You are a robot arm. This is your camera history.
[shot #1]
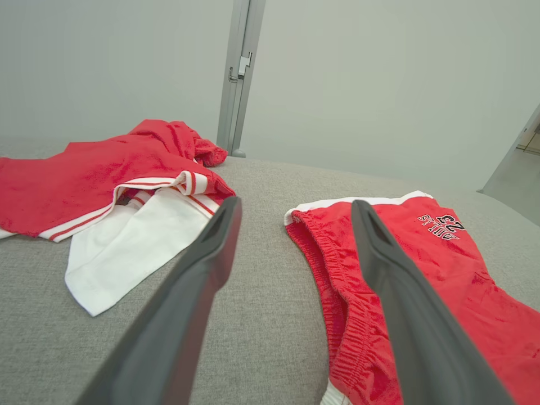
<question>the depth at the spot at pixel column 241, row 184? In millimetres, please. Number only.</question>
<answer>372</answer>
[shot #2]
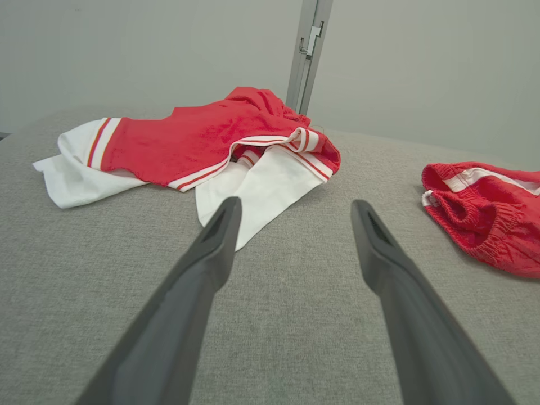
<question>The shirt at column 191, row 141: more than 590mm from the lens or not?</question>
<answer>no</answer>
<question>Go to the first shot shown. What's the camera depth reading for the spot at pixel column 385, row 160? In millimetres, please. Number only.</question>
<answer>837</answer>
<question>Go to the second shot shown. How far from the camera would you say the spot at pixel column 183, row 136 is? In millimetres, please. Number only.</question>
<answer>274</answer>
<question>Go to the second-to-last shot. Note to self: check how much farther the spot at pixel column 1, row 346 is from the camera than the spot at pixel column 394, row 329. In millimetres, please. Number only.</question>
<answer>99</answer>
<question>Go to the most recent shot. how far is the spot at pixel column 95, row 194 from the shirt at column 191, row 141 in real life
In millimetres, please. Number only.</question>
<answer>96</answer>
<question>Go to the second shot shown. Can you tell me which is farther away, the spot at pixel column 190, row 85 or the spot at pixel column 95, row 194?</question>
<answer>spot at pixel column 190, row 85</answer>
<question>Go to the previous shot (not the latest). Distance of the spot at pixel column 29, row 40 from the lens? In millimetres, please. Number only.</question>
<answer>544</answer>
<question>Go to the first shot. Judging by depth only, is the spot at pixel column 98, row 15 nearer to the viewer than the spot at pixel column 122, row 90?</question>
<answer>yes</answer>
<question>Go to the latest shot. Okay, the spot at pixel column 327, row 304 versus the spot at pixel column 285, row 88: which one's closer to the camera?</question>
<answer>spot at pixel column 327, row 304</answer>
